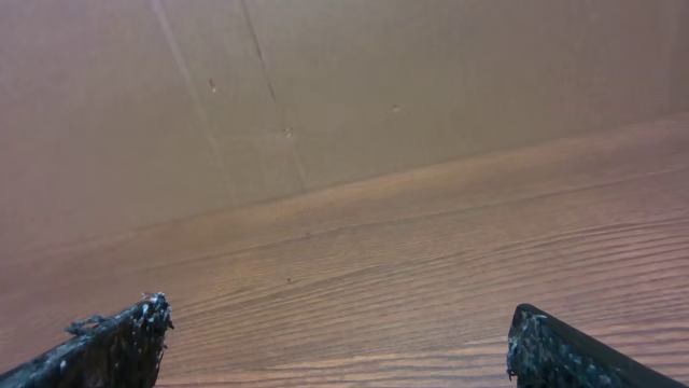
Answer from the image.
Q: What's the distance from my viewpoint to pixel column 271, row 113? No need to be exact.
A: Looks like 61 centimeters.
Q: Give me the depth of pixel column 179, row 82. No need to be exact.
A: Estimated at 60 centimeters.
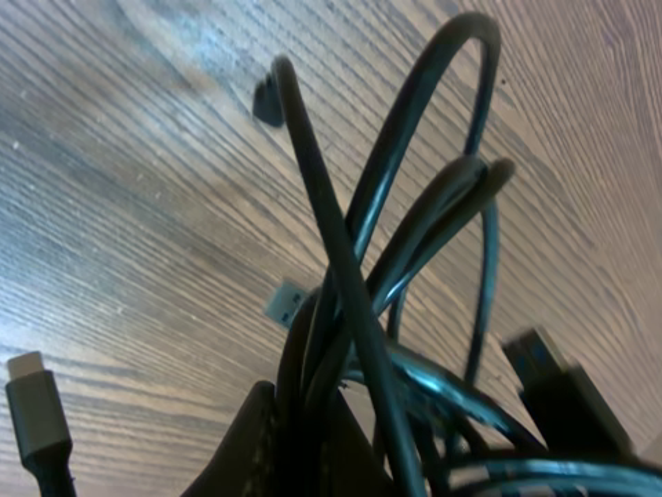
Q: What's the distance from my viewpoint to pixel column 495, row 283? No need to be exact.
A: Looks like 38 centimeters.
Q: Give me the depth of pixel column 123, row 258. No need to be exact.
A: Estimated at 23 centimeters.
